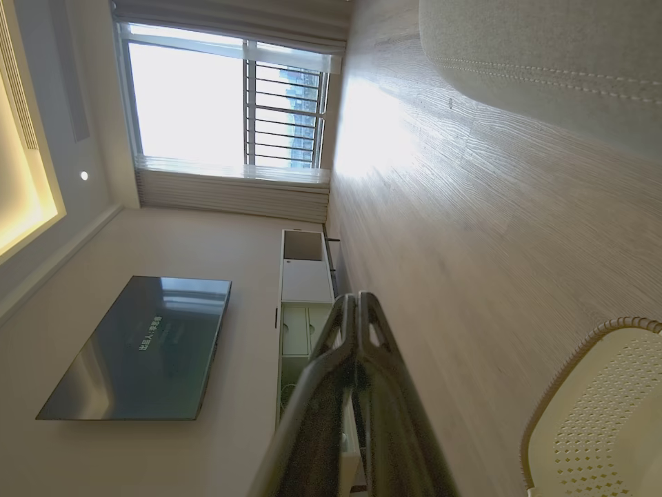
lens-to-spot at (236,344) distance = 7.0 feet.
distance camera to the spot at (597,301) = 1.7 feet.
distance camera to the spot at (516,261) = 2.3 feet.
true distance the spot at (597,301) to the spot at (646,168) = 0.7 feet.
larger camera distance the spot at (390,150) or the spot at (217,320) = The spot at (217,320).
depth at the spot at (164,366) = 6.1 feet.
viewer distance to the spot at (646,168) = 1.4 feet.
